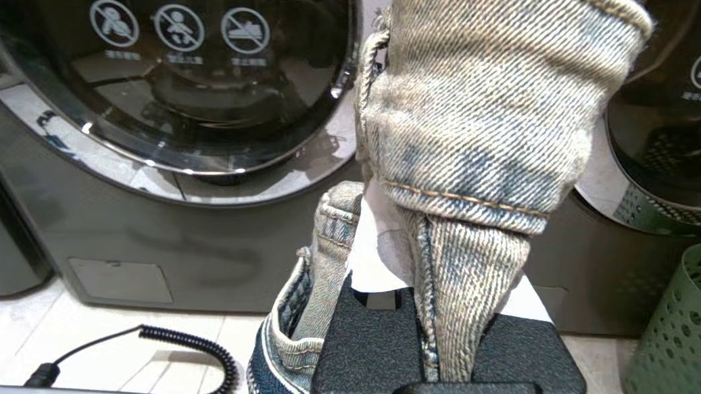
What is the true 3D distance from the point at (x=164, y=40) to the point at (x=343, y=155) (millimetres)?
Approximately 261 mm.
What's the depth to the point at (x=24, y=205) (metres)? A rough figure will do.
The depth is 0.71 m.
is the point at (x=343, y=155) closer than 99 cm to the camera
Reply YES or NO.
YES
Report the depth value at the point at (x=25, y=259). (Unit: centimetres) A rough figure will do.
I'd estimate 85 cm.
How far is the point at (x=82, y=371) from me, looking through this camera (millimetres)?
786 mm, roughly.
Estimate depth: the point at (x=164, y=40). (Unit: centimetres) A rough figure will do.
Estimated at 53 cm.
